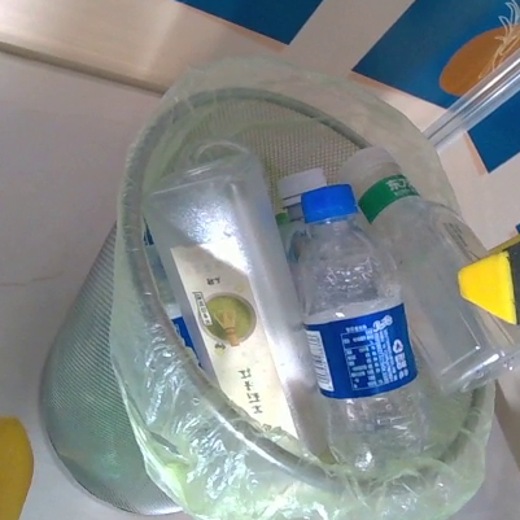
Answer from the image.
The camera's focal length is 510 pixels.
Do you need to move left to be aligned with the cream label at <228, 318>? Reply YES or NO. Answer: YES
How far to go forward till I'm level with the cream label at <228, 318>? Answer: ~149 mm
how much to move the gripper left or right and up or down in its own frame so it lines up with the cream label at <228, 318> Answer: 26 mm to the left, 70 mm down
